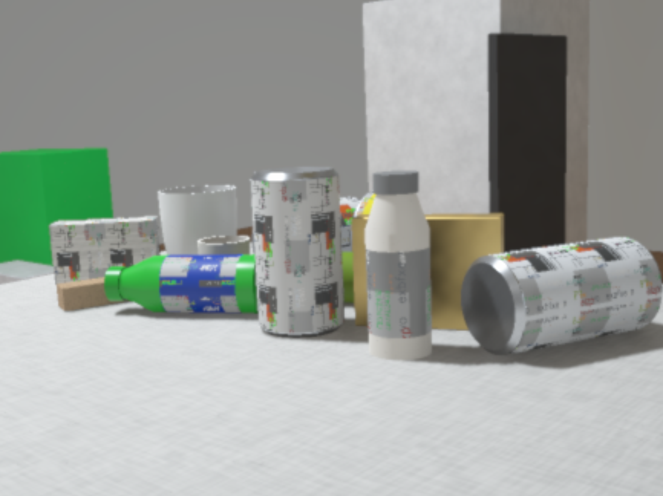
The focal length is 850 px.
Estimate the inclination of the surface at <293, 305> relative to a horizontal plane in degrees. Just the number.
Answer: 90
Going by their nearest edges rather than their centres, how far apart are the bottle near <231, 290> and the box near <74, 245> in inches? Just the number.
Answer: 4.5
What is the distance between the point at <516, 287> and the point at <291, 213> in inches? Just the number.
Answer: 6.6
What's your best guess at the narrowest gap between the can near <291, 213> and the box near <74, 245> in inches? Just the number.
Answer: 8.9
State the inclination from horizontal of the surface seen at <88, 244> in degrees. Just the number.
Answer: 90
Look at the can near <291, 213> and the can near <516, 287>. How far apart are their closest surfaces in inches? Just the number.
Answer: 3.7
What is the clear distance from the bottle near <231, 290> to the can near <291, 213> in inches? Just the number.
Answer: 0.6
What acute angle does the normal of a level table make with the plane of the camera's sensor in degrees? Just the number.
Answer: 10
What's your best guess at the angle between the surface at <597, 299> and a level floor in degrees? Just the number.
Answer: 86
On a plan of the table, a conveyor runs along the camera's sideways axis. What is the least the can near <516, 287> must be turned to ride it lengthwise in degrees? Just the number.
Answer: 27
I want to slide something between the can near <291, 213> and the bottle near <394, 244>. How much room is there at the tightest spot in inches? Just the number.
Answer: 1.8
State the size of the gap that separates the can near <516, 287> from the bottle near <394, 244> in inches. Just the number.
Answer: 0.9
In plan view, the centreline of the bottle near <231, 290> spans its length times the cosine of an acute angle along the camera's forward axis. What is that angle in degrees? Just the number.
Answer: 79
